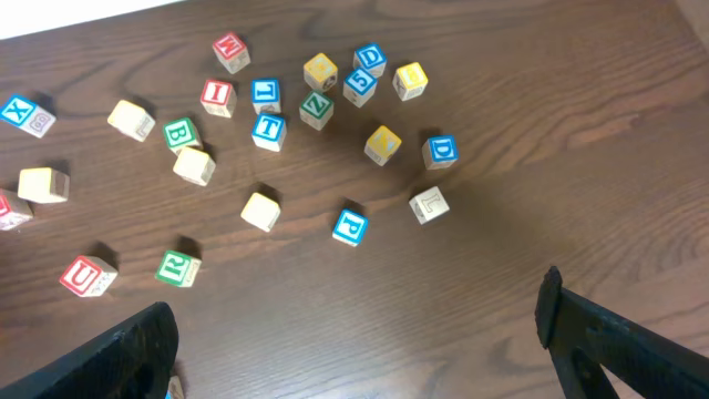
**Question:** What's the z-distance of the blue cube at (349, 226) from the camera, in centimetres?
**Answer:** 38.8 centimeters

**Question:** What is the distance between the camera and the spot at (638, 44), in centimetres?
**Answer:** 52.1 centimeters

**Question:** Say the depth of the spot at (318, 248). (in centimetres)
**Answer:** 41.0 centimeters

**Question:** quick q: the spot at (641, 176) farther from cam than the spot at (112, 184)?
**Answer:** Yes

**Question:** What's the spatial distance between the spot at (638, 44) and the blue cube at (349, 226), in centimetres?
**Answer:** 51.1 centimeters

